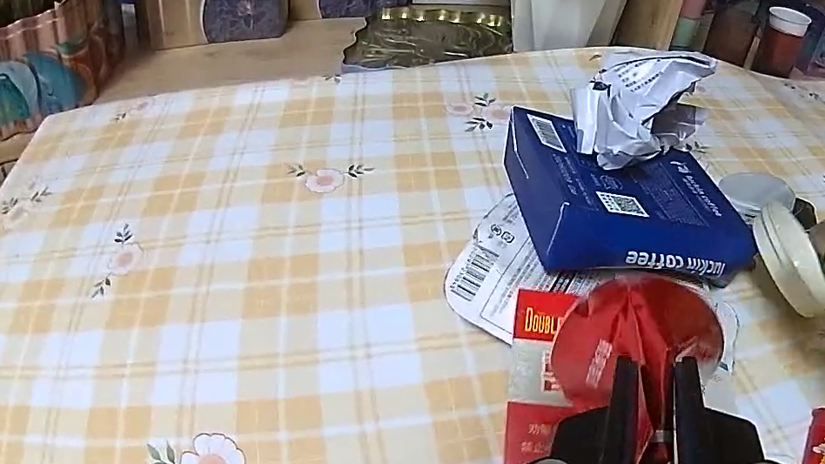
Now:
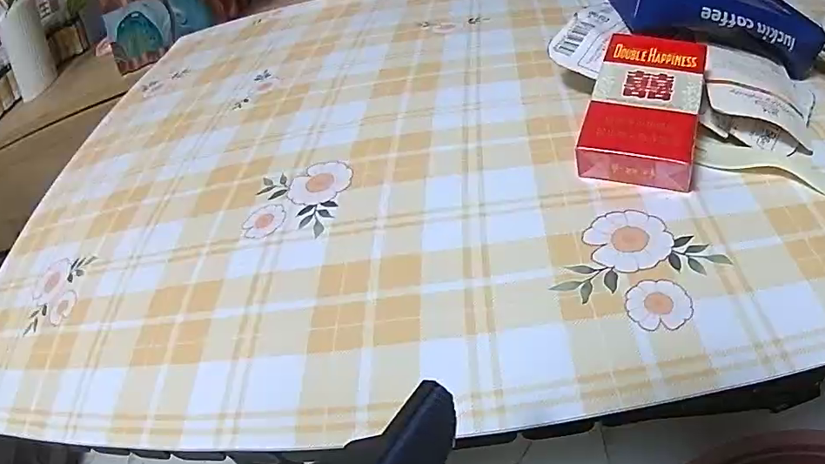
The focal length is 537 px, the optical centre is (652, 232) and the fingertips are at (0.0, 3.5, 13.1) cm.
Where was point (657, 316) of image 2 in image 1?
out of view
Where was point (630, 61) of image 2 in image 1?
[545, 336]
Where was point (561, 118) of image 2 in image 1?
[466, 383]
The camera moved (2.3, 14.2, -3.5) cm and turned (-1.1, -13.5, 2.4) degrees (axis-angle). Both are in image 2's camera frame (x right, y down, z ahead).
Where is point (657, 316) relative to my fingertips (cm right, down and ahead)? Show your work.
In image 1: out of view, so can't triangulate
Estimated depth ~ 20.7 cm
Right of the camera = (x - centre x) * depth / focal length = (657 - 652) * 20.7 / 537 = 0.2 cm
Down from the camera = (y - centre y) * depth / focal length = (316 - 232) * 20.7 / 537 = 3.2 cm
Offset = (right, down, depth) - fingertips = (0.2, 3.2, 20.7) - (0.0, 3.5, 13.1) = (0.2, -0.3, 7.6) cm
Between the fingers? no
